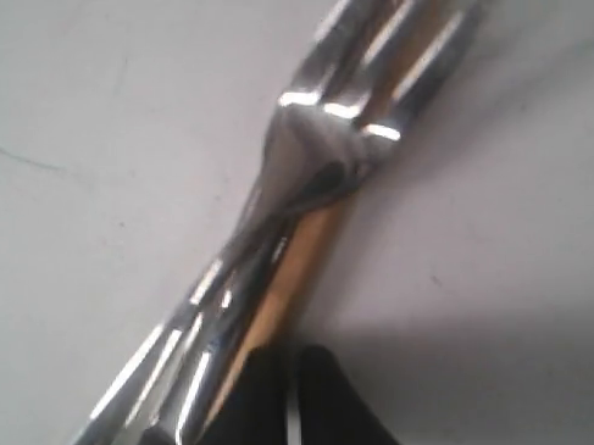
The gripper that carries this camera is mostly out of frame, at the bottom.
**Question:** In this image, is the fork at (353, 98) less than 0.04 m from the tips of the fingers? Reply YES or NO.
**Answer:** NO.

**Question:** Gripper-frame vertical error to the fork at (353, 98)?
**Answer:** Up: 0.062 m.

